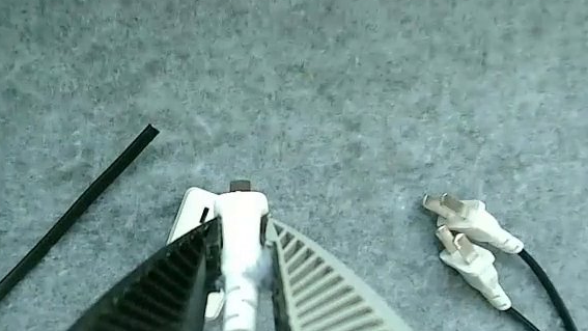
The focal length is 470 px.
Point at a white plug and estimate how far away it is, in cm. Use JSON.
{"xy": [465, 216], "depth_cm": 21.4}
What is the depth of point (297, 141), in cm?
21.5
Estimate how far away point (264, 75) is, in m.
0.214
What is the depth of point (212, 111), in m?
0.208
